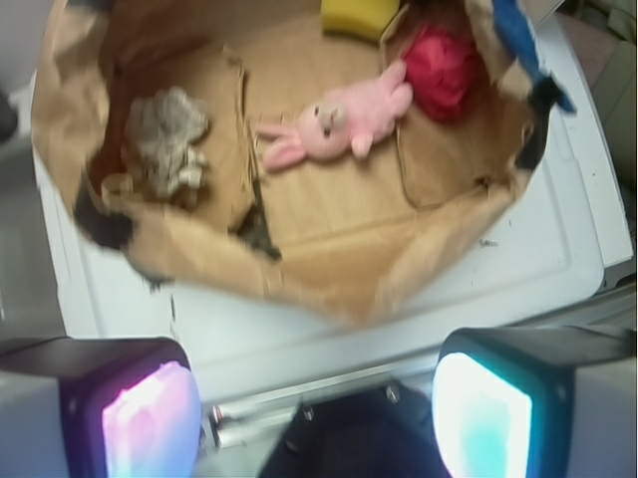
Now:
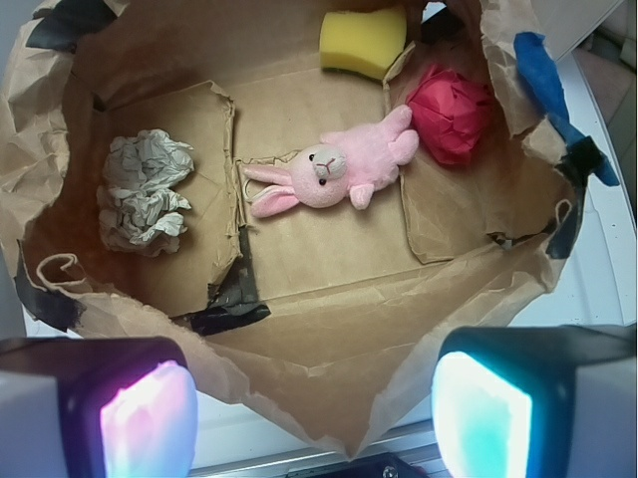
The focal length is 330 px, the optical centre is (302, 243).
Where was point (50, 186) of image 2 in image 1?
[95, 131]
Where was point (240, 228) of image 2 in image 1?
[253, 179]
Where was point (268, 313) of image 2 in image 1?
[280, 255]
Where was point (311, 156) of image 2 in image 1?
[316, 111]
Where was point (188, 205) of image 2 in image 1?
[205, 160]
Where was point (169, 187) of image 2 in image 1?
[188, 144]
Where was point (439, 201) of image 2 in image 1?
[432, 151]
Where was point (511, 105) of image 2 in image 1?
[490, 54]
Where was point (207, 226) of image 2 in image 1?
[223, 179]
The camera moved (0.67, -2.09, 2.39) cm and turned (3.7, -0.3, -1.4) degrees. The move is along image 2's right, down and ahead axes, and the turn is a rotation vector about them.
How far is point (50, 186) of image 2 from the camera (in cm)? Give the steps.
Same point in image 1: (95, 131)
Lens distortion: too large to triangulate
Estimated depth ≈ 12.1 cm
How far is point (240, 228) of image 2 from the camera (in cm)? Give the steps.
Same point in image 1: (253, 179)
Lens distortion: small
With the camera's turn undone = (253, 179) rotated by (-3.7, 0.3, 1.4) degrees = (257, 200)
Parallax in y = 200 − 228 = -28 px
Pixels from centre = 200 − 243 = -43 px
Depth = (focal length × move down − pixels from centre × move ahead) / parallax = (330 × (-2.09) − (-43) × 2.39) / (-28) = (-689.7 − (-102.77)) / (-28) = -586.93 / (-28) = 21.0 cm
